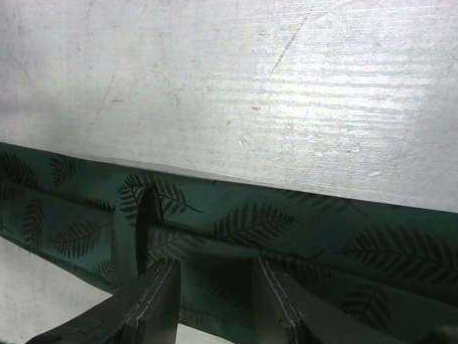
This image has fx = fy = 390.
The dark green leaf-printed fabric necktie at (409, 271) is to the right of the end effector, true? yes
